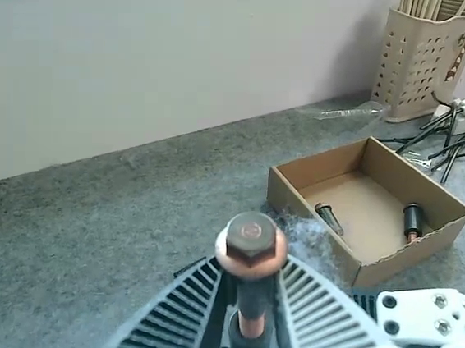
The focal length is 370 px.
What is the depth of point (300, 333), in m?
0.090
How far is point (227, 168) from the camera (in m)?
0.487
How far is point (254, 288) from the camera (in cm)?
11.8
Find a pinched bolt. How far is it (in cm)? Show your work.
Position in the image: (250, 233)
Endpoints: (226, 238), (275, 238)
Apparent span = 275 - 226 = 49 px
True span ≈ 1.5 cm
Depth = focal length * true span / apparent span = 370 * 1.5 / 49 = 11.3 cm
